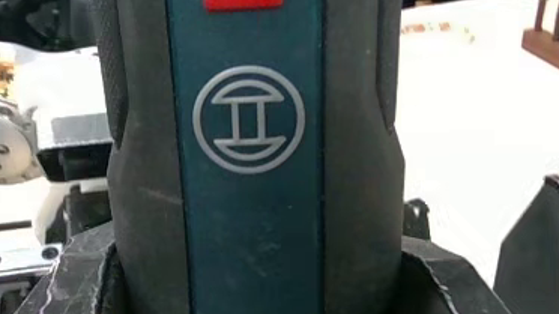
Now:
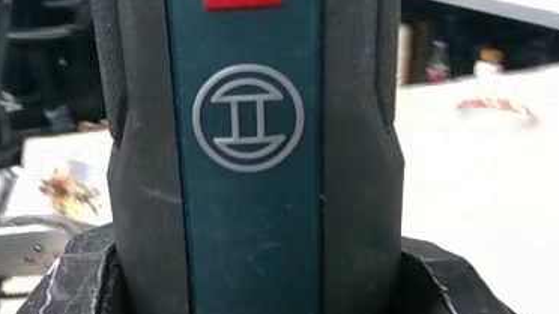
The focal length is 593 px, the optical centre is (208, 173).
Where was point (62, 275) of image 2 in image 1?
on the gripper
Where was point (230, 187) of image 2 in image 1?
moved
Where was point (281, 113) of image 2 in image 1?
moved
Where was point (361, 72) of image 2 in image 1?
on the gripper
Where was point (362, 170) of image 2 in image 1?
on the gripper
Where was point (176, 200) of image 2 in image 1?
moved
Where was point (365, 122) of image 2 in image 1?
on the gripper
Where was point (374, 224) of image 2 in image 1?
on the gripper
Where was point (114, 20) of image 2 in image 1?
on the gripper
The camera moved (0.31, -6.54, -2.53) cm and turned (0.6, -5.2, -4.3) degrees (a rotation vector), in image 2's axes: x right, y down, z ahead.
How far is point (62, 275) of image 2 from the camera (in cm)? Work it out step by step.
Match in image 1: it moves with the camera, so can't triangulate
Estimated depth ~ 7.5 cm
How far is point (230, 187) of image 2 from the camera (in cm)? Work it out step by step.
Match in image 1: it moved, so can't triangulate
Estimated depth ~ 6.6 cm
